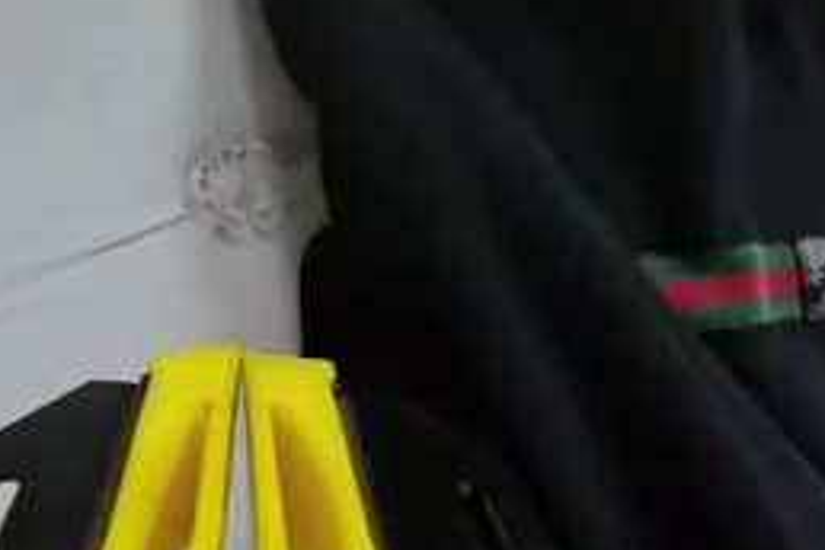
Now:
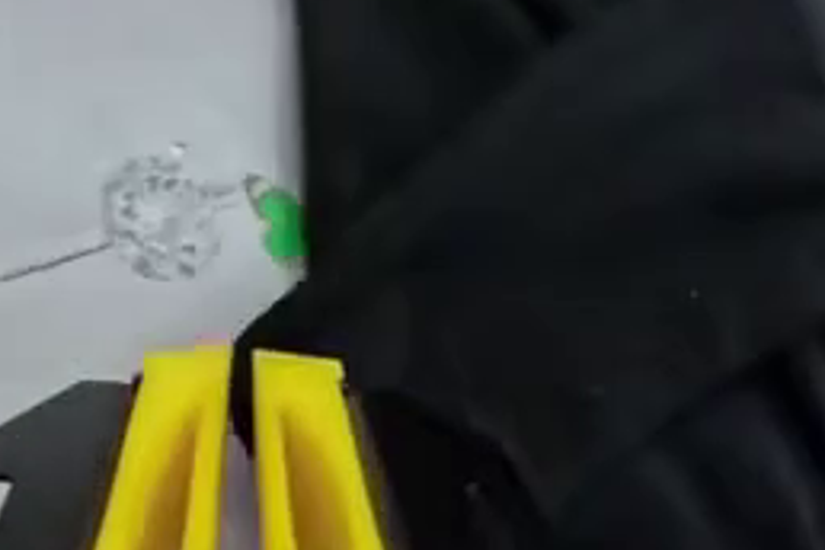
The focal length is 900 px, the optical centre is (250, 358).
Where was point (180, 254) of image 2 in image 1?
out of view
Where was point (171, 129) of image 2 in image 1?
out of view
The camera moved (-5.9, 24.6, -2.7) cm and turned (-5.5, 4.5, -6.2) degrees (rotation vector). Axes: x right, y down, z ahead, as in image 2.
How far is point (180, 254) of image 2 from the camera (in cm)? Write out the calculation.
In image 1: out of view, so can't triangulate
Estimated depth ≈ 24.9 cm
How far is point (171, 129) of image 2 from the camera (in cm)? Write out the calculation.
In image 1: out of view, so can't triangulate
Estimated depth ≈ 25.2 cm
